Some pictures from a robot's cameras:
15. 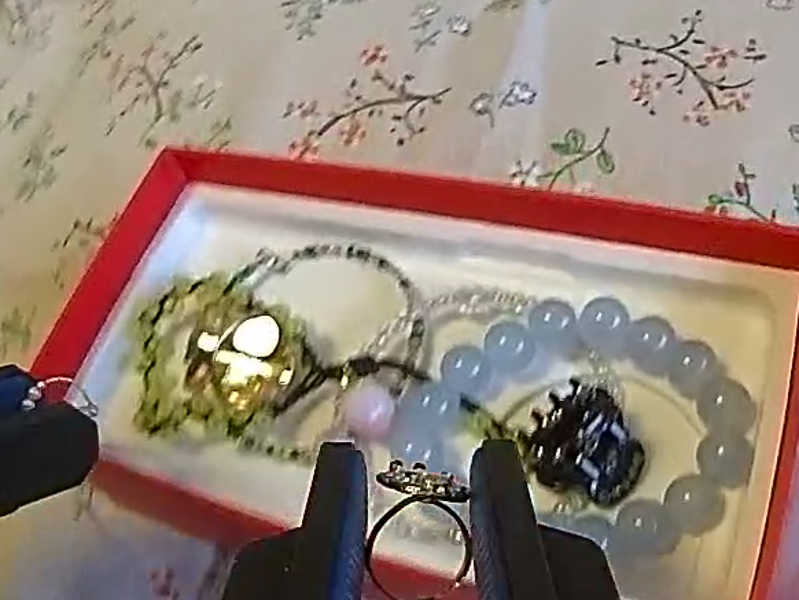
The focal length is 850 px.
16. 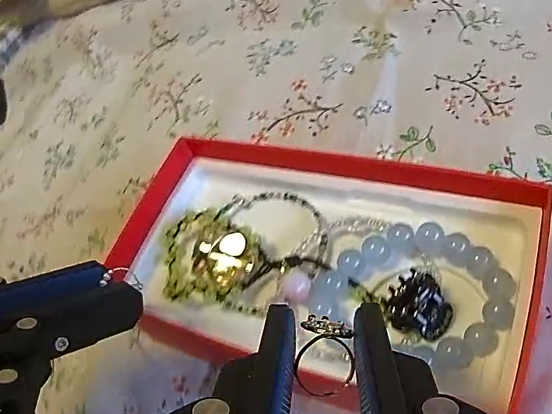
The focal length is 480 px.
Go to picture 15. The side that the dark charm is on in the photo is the right.
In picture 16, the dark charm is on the right.
